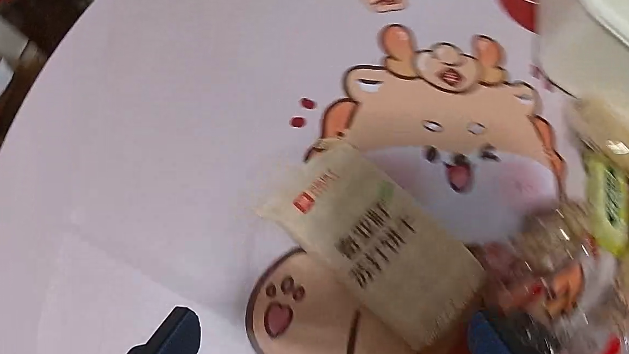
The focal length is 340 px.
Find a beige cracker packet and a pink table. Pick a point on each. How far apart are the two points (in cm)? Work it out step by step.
Beige cracker packet: pixel (377, 246), depth ≈ 20.4 cm
Pink table: pixel (159, 110), depth ≈ 22.7 cm
Offset in the image plane ≈ 19.0 cm
Depth offset = 22.7 - 20.4 = 2.3 cm
Distance = √(offset in the image plane² + depth offset²) = √(19.0² + 2.3²) = 19.1 cm
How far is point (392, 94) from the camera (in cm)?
23.3
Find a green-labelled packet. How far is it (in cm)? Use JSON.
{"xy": [608, 197], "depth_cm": 19.9}
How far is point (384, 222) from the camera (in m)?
0.208
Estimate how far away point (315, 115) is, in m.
0.227
